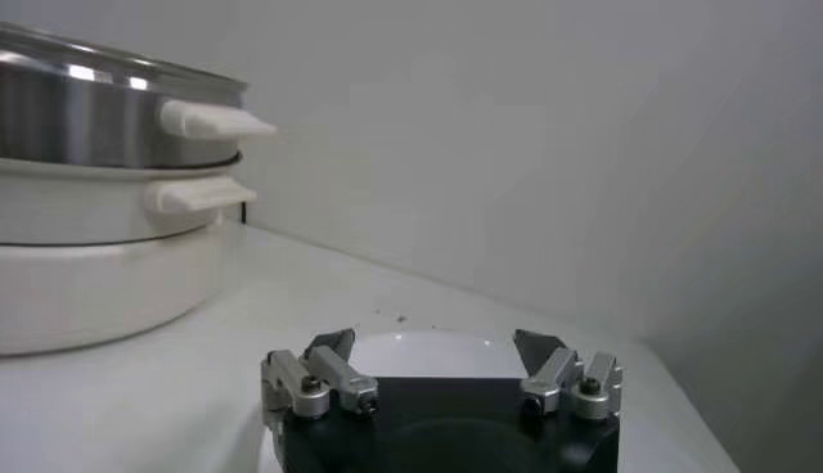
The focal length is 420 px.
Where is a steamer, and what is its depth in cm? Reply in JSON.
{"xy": [90, 122], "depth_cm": 26.8}
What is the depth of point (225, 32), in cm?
63.1
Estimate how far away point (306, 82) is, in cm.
61.8
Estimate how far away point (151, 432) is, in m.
0.273
